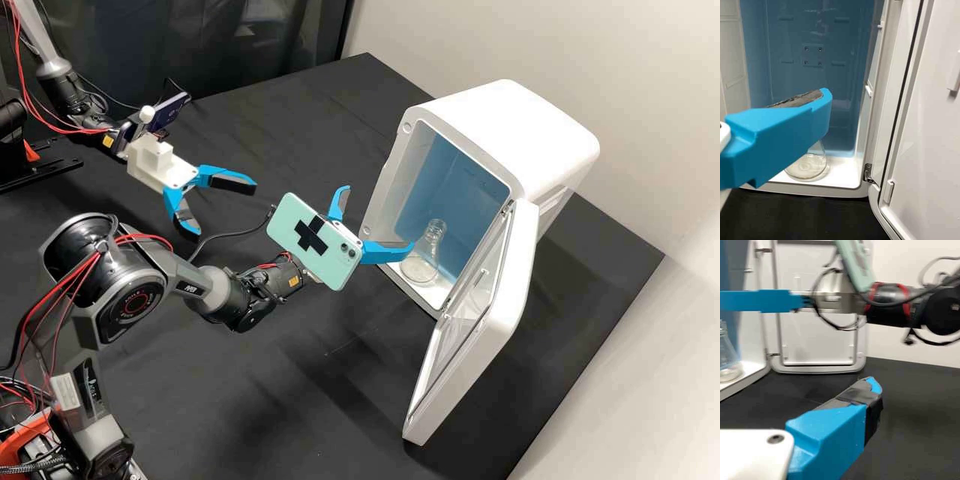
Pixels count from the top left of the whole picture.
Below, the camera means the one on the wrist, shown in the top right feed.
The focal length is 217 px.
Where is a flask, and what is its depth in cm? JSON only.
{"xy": [808, 167], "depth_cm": 38.5}
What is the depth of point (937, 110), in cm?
21.1
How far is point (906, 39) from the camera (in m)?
0.235
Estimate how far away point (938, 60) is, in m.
0.205
